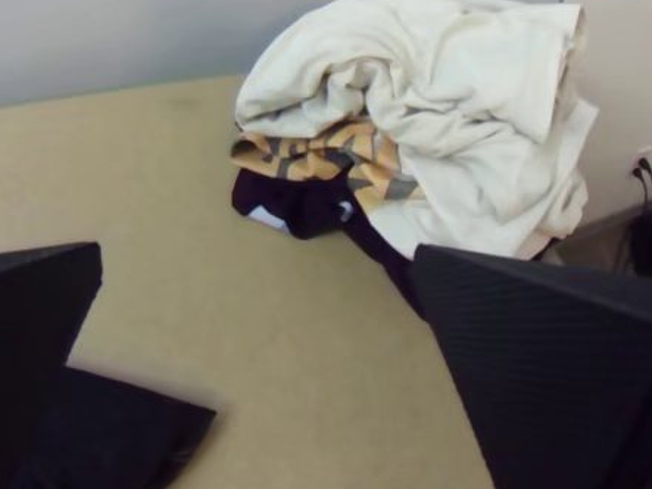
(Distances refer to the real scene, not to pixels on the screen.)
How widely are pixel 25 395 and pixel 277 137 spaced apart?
34.0 centimetres

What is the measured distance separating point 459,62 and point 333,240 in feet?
0.607

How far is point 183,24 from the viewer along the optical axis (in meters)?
0.540

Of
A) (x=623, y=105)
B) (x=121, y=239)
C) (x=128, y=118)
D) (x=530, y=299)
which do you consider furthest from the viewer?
(x=623, y=105)

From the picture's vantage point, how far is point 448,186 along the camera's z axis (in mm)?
334

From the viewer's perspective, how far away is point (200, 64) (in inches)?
23.28

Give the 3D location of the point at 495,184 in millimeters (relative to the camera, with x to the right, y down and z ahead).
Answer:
(109, -34, 310)

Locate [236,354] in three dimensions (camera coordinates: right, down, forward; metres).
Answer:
(-0.064, 0.084, 0.370)

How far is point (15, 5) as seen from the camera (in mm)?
447

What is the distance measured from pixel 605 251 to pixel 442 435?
4.649ft

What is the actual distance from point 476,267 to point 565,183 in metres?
0.271

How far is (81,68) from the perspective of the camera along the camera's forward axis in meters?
0.542

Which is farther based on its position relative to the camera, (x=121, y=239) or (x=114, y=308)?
(x=121, y=239)

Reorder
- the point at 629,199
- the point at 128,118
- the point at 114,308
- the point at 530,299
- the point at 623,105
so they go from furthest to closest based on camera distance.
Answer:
the point at 629,199
the point at 623,105
the point at 128,118
the point at 114,308
the point at 530,299

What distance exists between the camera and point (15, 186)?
43.9cm

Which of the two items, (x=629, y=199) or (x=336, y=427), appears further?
(x=629, y=199)

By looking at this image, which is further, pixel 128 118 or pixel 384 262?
pixel 128 118

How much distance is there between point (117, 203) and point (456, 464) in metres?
0.362

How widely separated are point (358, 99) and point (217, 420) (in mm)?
245

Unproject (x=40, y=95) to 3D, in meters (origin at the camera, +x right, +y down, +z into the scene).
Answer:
(-0.364, -0.178, 0.551)

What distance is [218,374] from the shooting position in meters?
0.358

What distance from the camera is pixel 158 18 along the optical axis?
1.717ft

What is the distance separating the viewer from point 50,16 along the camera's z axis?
1.556ft
